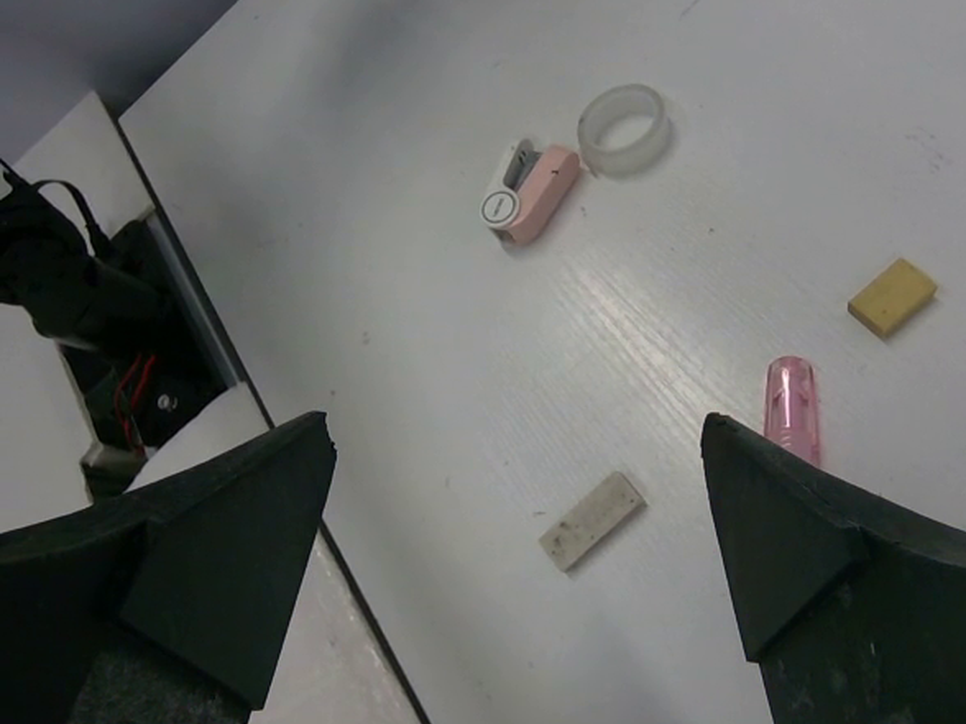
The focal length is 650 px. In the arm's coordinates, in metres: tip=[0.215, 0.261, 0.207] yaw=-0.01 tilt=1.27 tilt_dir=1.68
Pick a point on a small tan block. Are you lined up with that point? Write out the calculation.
Small tan block: at (904, 289)
Where the gripper would land if lowered straight down: (667, 519)
Offset right in the picture ≈ 0.119 m
Offset up in the picture ≈ 0.097 m
Picture right, in the arm's axes = (cos(yaw), sin(yaw)) = (cos(-0.01), sin(-0.01)) = (1.000, -0.010)
Picture up, in the arm's axes = (-sin(yaw), cos(yaw)) = (0.010, 1.000)
Move = offset right × picture right + offset up × picture up = 0.119 × (1.000, -0.010) + 0.097 × (0.010, 1.000) = (0.120, 0.096) m
New position = tip + move = (0.215, 0.261) + (0.120, 0.096) = (0.335, 0.357) m
Length of the move = √(0.120² + 0.096²) = 0.154 m
Lined up (within 0.02 m)? 0.154 ≥ 0.02, so no
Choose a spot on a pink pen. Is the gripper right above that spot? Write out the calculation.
Pink pen: at (791, 421)
Where the gripper would land if lowered straight down: (667, 519)
Offset right in the picture ≈ 0.063 m
Offset up in the picture ≈ 0.043 m
Picture right, in the arm's axes = (cos(yaw), sin(yaw)) = (cos(-0.01), sin(-0.01)) = (1.000, -0.010)
Picture up, in the arm's axes = (-sin(yaw), cos(yaw)) = (0.010, 1.000)
Move = offset right × picture right + offset up × picture up = 0.063 × (1.000, -0.010) + 0.043 × (0.010, 1.000) = (0.063, 0.042) m
New position = tip + move = (0.215, 0.261) + (0.063, 0.042) = (0.278, 0.303) m
Length of the move = √(0.063² + 0.042²) = 0.076 m
Lined up (within 0.02 m)? 0.076 ≥ 0.02, so no
